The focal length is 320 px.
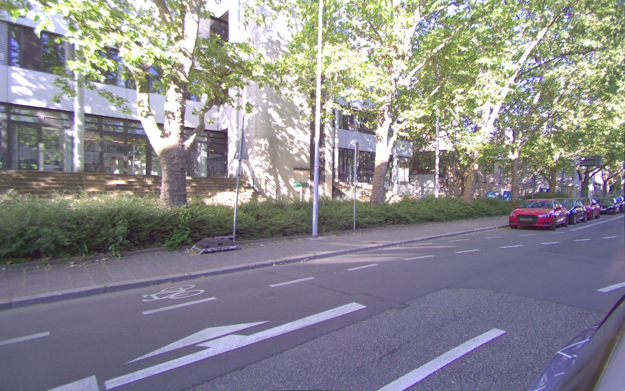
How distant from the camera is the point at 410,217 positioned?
574 inches

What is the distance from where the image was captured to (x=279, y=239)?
9813 millimetres

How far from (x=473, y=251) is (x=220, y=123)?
1778 cm

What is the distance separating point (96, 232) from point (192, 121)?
1509 centimetres

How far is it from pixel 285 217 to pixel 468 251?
5478 mm

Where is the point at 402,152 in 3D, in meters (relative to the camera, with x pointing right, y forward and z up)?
(10.51, 36.00, 4.20)

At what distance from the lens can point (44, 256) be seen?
6.40 meters

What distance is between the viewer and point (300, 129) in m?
20.6

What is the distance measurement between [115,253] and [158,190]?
1.75m

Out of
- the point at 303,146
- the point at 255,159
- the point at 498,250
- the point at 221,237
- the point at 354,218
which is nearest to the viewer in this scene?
the point at 221,237

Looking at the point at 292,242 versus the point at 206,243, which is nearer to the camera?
the point at 206,243

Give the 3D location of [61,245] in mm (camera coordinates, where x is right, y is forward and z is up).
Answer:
(-4992, 6526, -1039)

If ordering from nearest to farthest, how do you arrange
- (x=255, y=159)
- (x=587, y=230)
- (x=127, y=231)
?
(x=127, y=231), (x=587, y=230), (x=255, y=159)

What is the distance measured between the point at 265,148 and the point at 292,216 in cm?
915

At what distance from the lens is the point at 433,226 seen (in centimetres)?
1416

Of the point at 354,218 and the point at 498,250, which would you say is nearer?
the point at 498,250

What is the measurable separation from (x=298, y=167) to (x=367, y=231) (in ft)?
30.2

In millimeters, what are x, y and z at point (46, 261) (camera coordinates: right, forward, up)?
(-5089, 6269, -1295)

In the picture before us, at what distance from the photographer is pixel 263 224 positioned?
32.5ft

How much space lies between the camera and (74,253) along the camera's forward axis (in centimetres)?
668

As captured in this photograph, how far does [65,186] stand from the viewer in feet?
41.0

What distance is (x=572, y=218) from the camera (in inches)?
697

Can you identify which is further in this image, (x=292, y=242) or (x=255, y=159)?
(x=255, y=159)
